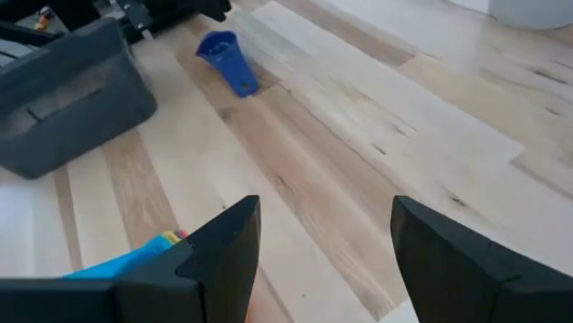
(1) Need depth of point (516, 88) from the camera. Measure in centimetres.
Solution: The camera is 31 cm from point (516, 88).
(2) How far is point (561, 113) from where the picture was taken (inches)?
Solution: About 11 in.
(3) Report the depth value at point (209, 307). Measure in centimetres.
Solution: It's roughly 6 cm from the lens.
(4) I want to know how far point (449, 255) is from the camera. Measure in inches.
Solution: 3 in from the camera.
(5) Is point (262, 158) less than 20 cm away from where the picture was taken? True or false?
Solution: false
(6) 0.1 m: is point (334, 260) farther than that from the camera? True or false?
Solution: true
